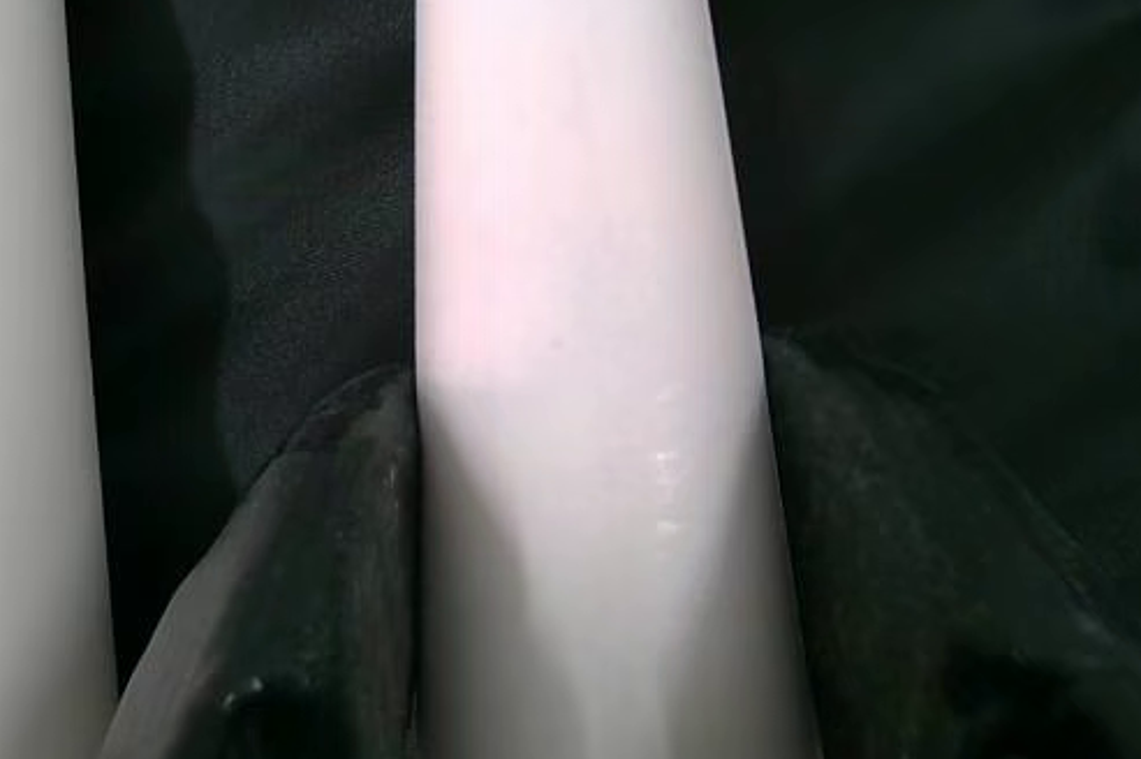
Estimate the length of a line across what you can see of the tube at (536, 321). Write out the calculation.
True span ≈ 3.2 cm
Endpoints: (417, 323), (755, 320)
Span in pixels = √((755 − 417)² + (323 − 320)²) = 338 px
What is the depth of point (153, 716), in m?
0.058
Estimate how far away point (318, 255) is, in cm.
10.8
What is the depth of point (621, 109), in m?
0.088
